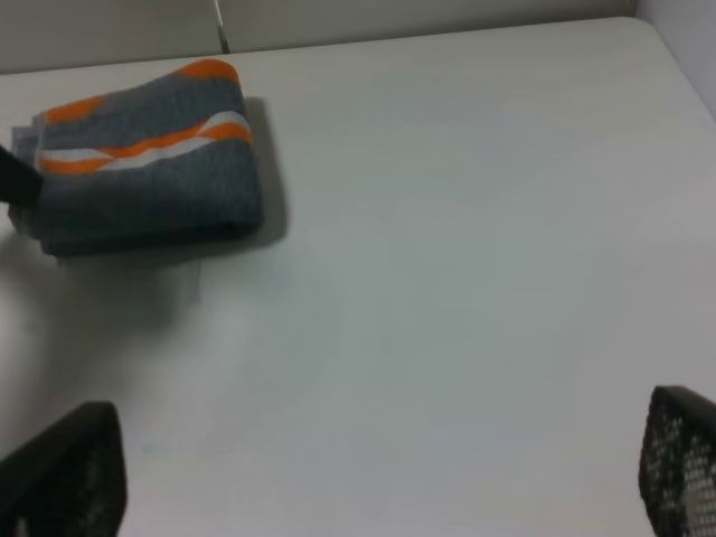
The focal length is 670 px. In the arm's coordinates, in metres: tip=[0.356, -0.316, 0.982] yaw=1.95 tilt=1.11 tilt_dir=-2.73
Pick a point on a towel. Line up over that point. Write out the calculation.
Towel: at (144, 168)
Going straight down, the gripper lands: below the image
Gap right in the image ≈ -0.174 m
Gap up in the image ≈ 0.333 m
Image right, in the arm's axes = (cos(yaw), sin(yaw)) = (cos(1.95), sin(1.95)) = (-0.370, 0.929)
Image up, in the arm's axes = (-sin(yaw), cos(yaw)) = (-0.929, -0.370)
Move = gap right · image right + gap up · image up = -0.174 · (-0.370, 0.929) + 0.333 · (-0.929, -0.370) = (-0.245, -0.285) m
Target = tip + move = (0.356, -0.316) + (-0.245, -0.285) = (0.111, -0.601) m
Length of the move = √((-0.245)² + (-0.285)²) = 0.376 m
Lined up before the move (within 0.02 m)? 0.376 ≥ 0.02, so no
